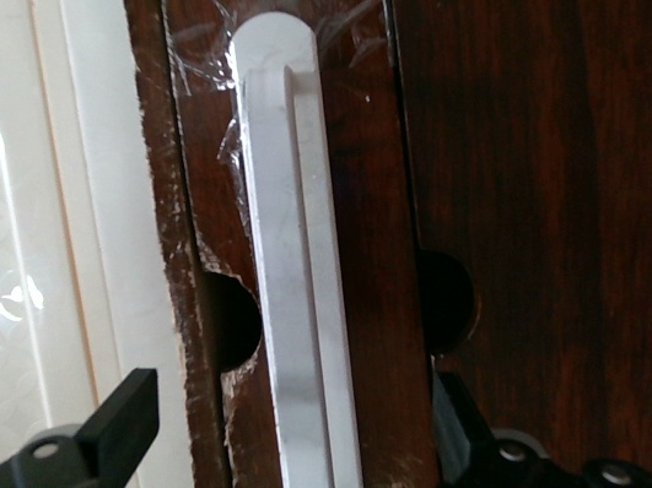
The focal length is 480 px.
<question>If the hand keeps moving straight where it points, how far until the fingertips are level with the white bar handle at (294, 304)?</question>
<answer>0.6 cm from the fingertips.</answer>
